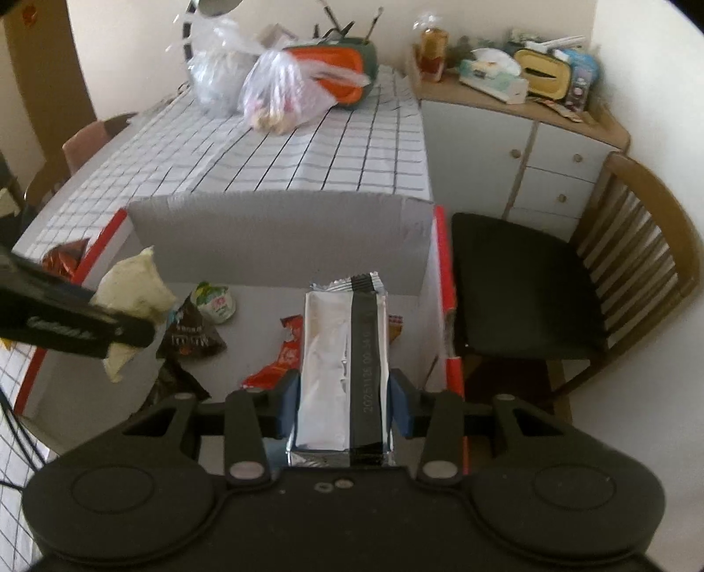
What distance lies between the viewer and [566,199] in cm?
73.1

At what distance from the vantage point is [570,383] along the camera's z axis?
0.745 meters

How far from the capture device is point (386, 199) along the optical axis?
224 mm

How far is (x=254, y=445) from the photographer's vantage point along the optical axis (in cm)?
6.3

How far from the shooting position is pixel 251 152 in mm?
492

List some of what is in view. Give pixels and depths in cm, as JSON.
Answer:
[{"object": "wooden chair", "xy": [572, 286], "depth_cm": 71.3}, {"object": "dark brown triangular packet", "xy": [189, 339], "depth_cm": 25.1}, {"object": "small green-and-white packet", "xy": [216, 304], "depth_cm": 28.4}, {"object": "cabinet", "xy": [519, 145], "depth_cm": 65.3}]

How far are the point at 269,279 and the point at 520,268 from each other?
685 mm

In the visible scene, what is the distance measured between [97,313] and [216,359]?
0.480 ft

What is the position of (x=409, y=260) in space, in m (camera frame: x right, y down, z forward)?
(0.052, -0.033, 0.266)

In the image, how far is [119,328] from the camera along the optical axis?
0.474 feet

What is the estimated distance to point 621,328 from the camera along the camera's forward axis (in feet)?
1.866

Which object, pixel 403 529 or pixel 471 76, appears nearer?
pixel 403 529

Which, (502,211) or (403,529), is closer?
(403,529)

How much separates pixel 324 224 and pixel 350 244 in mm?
28

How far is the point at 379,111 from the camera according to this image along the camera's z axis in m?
0.585

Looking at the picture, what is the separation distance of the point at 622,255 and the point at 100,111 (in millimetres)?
1888

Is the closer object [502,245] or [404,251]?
[404,251]

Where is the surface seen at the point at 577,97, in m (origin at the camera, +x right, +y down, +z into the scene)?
(0.639, -0.563, 0.606)
